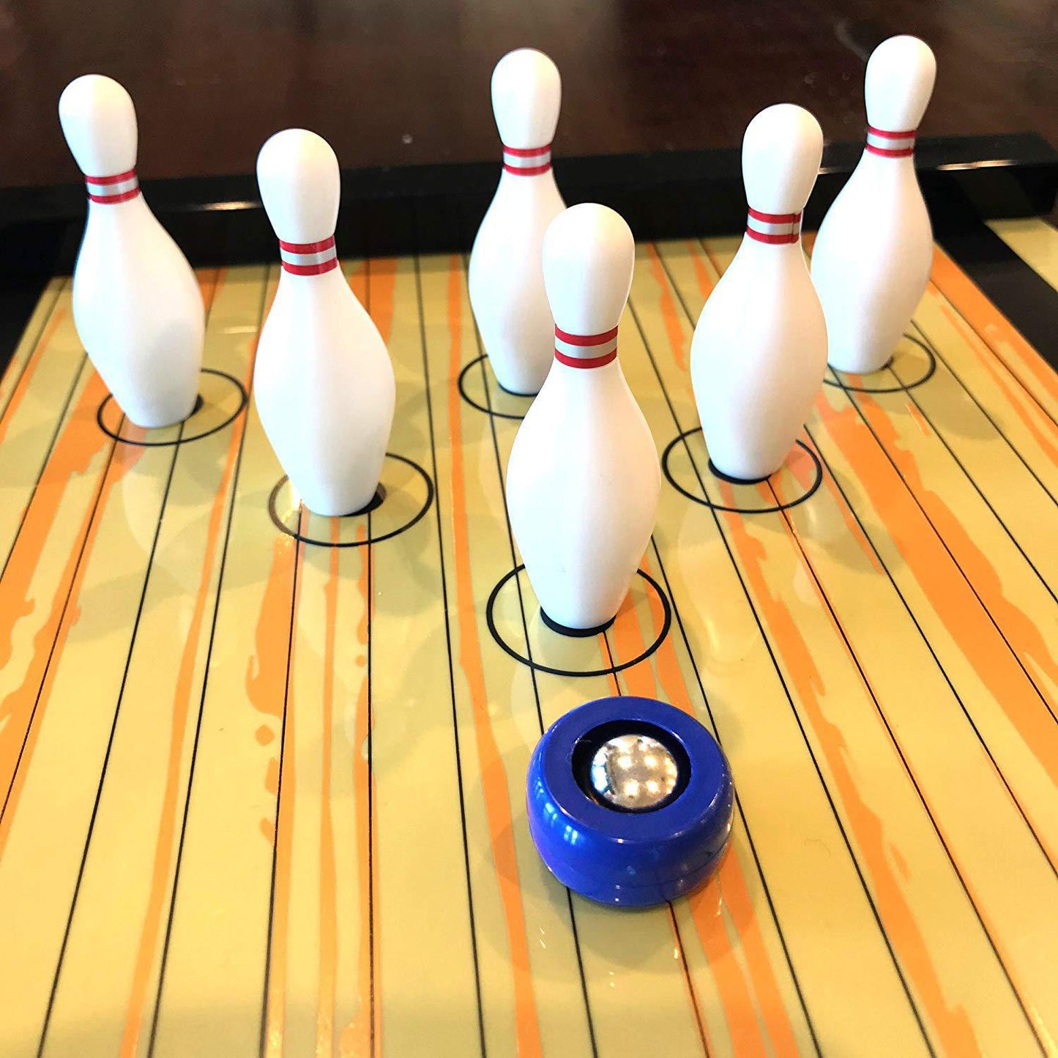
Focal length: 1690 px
Input: i need the depth for the shiny silver ball
Output: Roughly 268 millimeters
Input: i need the depth for the blue bowling puck
Output: Roughly 265 millimeters
Input: i need the depth for the white bowling pin at (583, 436)
Output: Roughly 289 millimeters
Input: To pick up the shiny silver ball, how wide is it across?
Output: Roughly 14 millimeters
Input: How wide is the white bowling pin at (583, 436) from the gripper's point of view?
Output: Roughly 23 millimeters
